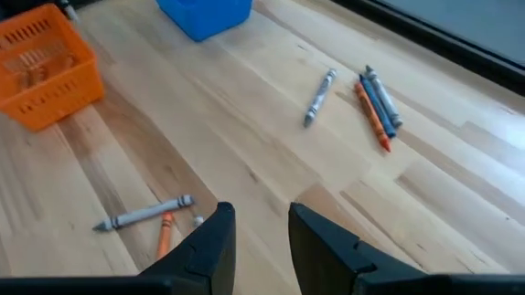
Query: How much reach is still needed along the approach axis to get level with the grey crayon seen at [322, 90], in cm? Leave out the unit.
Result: 24.1
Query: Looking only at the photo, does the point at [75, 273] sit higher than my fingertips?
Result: no
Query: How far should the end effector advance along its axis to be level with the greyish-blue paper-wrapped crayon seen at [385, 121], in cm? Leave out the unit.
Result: 19.8
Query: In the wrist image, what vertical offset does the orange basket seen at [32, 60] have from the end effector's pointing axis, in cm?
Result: up by 4.9
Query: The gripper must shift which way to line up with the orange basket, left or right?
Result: left
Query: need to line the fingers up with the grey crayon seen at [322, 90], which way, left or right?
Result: right
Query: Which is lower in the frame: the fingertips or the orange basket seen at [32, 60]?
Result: the fingertips
